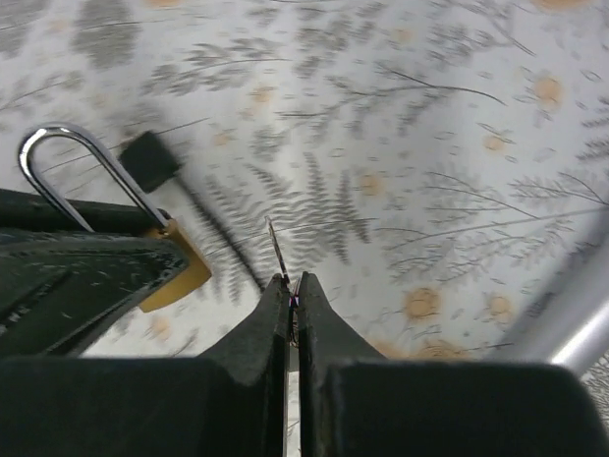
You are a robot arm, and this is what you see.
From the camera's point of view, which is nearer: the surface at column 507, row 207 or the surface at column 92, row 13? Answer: the surface at column 507, row 207
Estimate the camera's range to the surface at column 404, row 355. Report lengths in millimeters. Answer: 267 millimeters
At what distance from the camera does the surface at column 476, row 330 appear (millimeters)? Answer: 258 millimeters
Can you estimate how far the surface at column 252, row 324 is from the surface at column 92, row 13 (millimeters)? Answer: 329 millimeters
